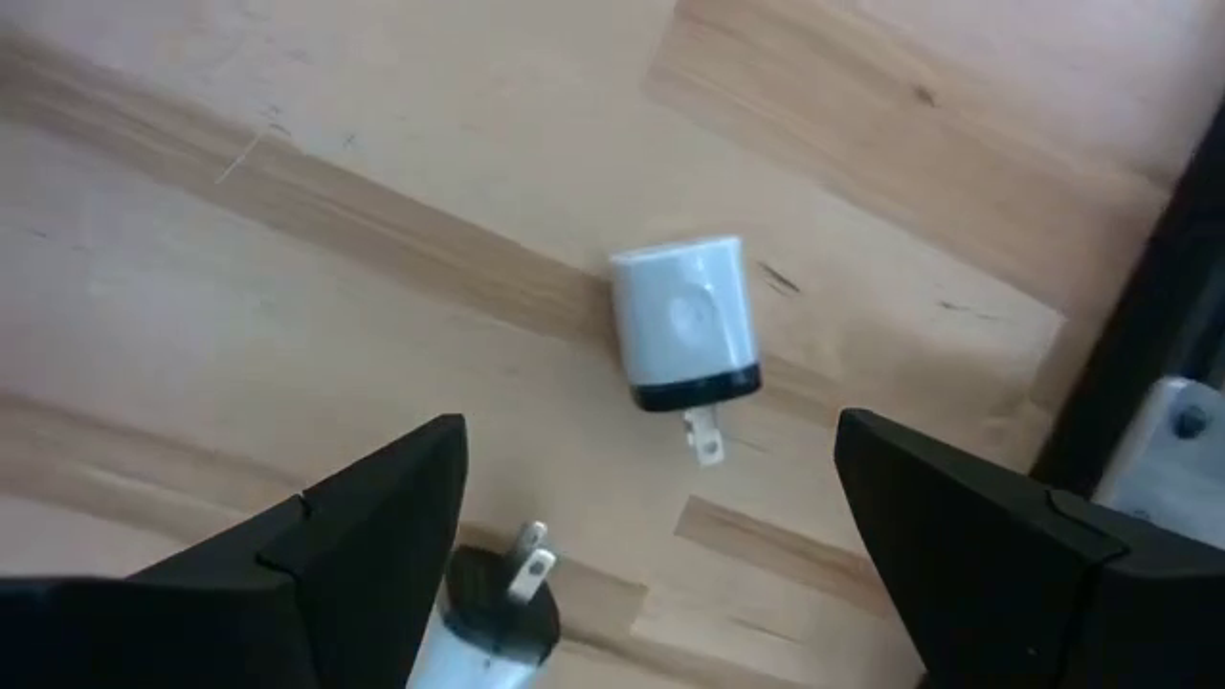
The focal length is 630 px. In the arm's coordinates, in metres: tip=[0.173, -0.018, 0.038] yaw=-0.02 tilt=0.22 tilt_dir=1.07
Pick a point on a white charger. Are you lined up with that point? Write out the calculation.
White charger: pixel (691, 364)
Where the gripper would land: (640, 399)
Error right in the picture ≈ 0.011 m
Error up in the picture ≈ 0.009 m
Picture right, in the arm's axes = (cos(yaw), sin(yaw)) = (cos(-0.02), sin(-0.02)) = (1.000, -0.020)
Picture up, in the arm's axes = (-sin(yaw), cos(yaw)) = (0.020, 1.000)
Move = error right · picture right + error up · picture up = 0.011 · (1.000, -0.020) + 0.009 · (0.020, 1.000) = (0.011, 0.009) m
Target = tip + move = (0.173, -0.018) + (0.011, 0.009) = (0.184, -0.009) m
Distance to move = √(0.011² + 0.009²) = 0.014 m
Lined up (within 0.02 m)? 0.014 < 0.02, so yes
